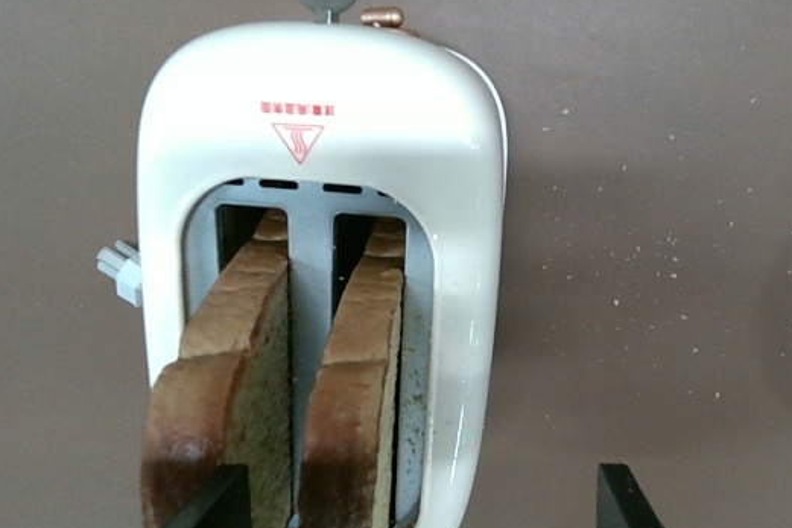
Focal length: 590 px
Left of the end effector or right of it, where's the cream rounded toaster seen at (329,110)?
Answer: left
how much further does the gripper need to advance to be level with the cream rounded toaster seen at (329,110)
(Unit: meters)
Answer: approximately 0.031 meters
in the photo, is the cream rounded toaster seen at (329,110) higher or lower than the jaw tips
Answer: higher
